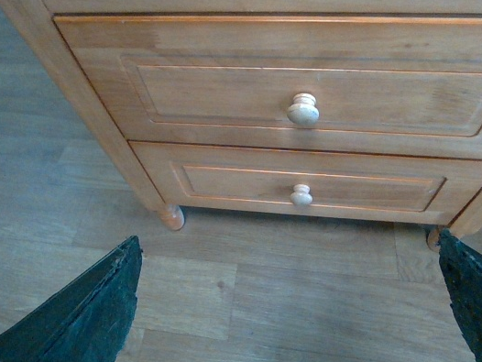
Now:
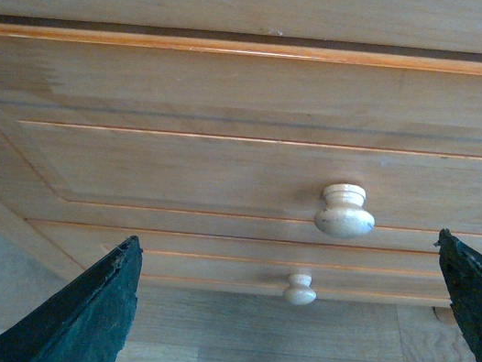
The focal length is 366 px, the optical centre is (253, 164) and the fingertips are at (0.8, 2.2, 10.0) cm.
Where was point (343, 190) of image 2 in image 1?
[301, 96]
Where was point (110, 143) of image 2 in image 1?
[180, 76]
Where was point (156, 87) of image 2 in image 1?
[202, 41]
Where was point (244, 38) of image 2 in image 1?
[237, 13]
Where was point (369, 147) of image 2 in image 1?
[308, 67]
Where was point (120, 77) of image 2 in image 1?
[186, 37]
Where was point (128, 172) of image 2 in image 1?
[189, 95]
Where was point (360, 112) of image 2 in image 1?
[296, 46]
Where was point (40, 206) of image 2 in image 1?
[138, 128]
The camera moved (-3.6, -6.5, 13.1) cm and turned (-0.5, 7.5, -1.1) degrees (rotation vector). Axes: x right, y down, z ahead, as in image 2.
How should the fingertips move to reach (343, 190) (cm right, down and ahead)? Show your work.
In image 1: (301, 96)
Lens distortion: small
Corrected for the turn = (301, 96) rotated by (0.5, -7.5, 1.1) degrees = (254, 94)
Shift in y = 94 - 190 = -96 px
Pixels from centre = 94 - 164 = -70 px
Depth = (focal length × move down - pixels from centre × move ahead) / shift = (366 × (-6.5) - (-70) × 13.1) / (-96) = (-2379 - (-917)) / (-96) = -1462 / (-96) = 15.2 cm
Right of the camera = (x - centre x) × depth / focal length = (343 - 253) × 15.2 / 366 = 3.7 cm
Down from the camera = (y - centre y) × depth / focal length = (190 - 164) × 15.2 / 366 = 1.1 cm
From the fingertips = (right, down, depth) - fingertips = (3.7, 1.1, 15.2) - (0.8, 2.2, 10.0) = (2.9, -1.1, 5.2) cm
If I closed now, would that point be between the fingertips? no
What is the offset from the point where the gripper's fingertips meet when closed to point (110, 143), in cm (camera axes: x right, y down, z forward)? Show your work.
In image 1: (180, 76)
Lens distortion: small
Corrected for the turn = (180, 76) rotated by (0.5, -7.5, 1.1) degrees = (130, 68)
Shift in y = 68 - 143 = -75 px
Pixels from centre = 68 - 164 = -96 px
Depth = (focal length × move down - pixels from centre × move ahead) / shift = (366 × (-6.5) - (-96) × 13.1) / (-75) = (-2379 - (-1257.6)) / (-75) = -1121.4 / (-75) = 15.0 cm
Right of the camera = (x - centre x) × depth / focal length = (110 - 253) × 15.0 / 366 = -5.9 cm
Down from the camera = (y - centre y) × depth / focal length = (143 - 164) × 15.0 / 366 = -0.9 cm
From the fingertips = (right, down, depth) - fingertips = (-5.9, -0.9, 15.0) - (0.8, 2.2, 10.0) = (-6.7, -3.1, 5.0) cm
If I closed now, would that point be between the fingertips? no
